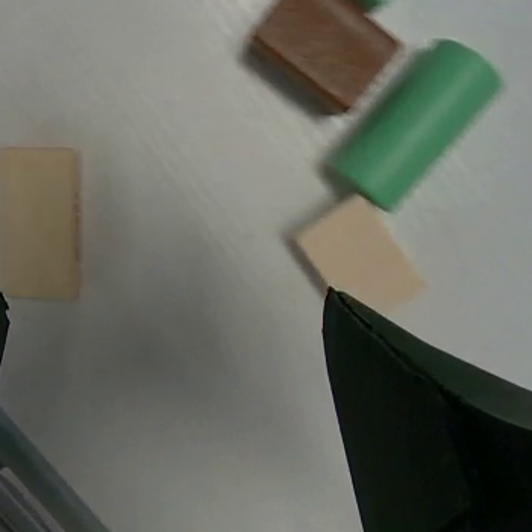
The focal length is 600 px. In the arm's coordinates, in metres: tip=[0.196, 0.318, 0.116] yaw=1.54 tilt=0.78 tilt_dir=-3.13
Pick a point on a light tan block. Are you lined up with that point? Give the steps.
Light tan block: at (350, 249)
Where the gripper would land if lowered vertically: (184, 252)
Offset right in the picture ~ 0.063 m
Offset up in the picture ~ 0.005 m
Picture right, in the arm's axes = (cos(yaw), sin(yaw)) = (cos(1.54), sin(1.54)) = (0.031, 1.000)
Picture up, in the arm's axes = (-sin(yaw), cos(yaw)) = (-1.000, 0.031)
Move = offset right * picture right + offset up * picture up = 0.063 * (0.031, 1.000) + 0.005 * (-1.000, 0.031) = (-0.003, 0.063) m
Target = tip + move = (0.196, 0.318) + (-0.003, 0.063) = (0.193, 0.381) m
Distance to move = sqrt((-0.003)**2 + 0.063**2) = 0.063 m
Lined up (within 0.02 m)? 0.063 >= 0.02, so no
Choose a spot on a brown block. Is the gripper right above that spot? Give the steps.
Brown block: at (317, 34)
Where the gripper would land if lowered vertically: (184, 252)
Offset right in the picture ~ 0.047 m
Offset up in the picture ~ 0.080 m
Picture right, in the arm's axes = (cos(yaw), sin(yaw)) = (cos(1.54), sin(1.54)) = (0.031, 1.000)
Picture up, in the arm's axes = (-sin(yaw), cos(yaw)) = (-1.000, 0.031)
Move = offset right * picture right + offset up * picture up = 0.047 * (0.031, 1.000) + 0.080 * (-1.000, 0.031) = (-0.079, 0.049) m
Target = tip + move = (0.196, 0.318) + (-0.079, 0.049) = (0.117, 0.367) m
Distance to move = sqrt((-0.079)**2 + 0.049**2) = 0.093 m
Lined up (within 0.02 m)? 0.093 >= 0.02, so no
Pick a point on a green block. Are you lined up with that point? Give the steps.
Green block: at (449, 85)
Where the gripper would land if lowered vertically: (184, 252)
Offset right in the picture ~ 0.093 m
Offset up in the picture ~ 0.064 m
Picture right, in the arm's axes = (cos(yaw), sin(yaw)) = (cos(1.54), sin(1.54)) = (0.031, 1.000)
Picture up, in the arm's axes = (-sin(yaw), cos(yaw)) = (-1.000, 0.031)
Move = offset right * picture right + offset up * picture up = 0.093 * (0.031, 1.000) + 0.064 * (-1.000, 0.031) = (-0.061, 0.095) m
Target = tip + move = (0.196, 0.318) + (-0.061, 0.095) = (0.135, 0.413) m
Distance to move = sqrt((-0.061)**2 + 0.095**2) = 0.113 m
Lined up (within 0.02 m)? 0.113 >= 0.02, so no
